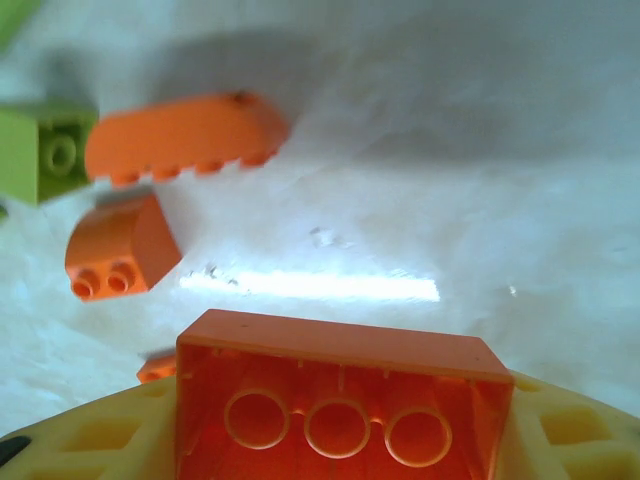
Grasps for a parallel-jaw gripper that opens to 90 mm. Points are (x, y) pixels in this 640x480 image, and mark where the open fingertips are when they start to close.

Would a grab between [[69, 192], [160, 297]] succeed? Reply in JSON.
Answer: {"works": false, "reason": "blocked"}

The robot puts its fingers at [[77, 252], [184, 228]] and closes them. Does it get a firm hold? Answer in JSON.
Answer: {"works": true}

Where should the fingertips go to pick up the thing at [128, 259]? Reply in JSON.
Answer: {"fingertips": [[55, 235], [197, 219]]}

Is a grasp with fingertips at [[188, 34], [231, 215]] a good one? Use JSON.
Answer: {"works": true}

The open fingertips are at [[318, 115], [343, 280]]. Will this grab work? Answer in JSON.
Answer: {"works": false, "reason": "slips"}

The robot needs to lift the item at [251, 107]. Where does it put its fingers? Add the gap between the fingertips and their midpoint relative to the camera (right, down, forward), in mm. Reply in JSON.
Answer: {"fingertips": [[183, 65], [216, 194]], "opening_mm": 47, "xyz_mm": [-44, -40, 144]}

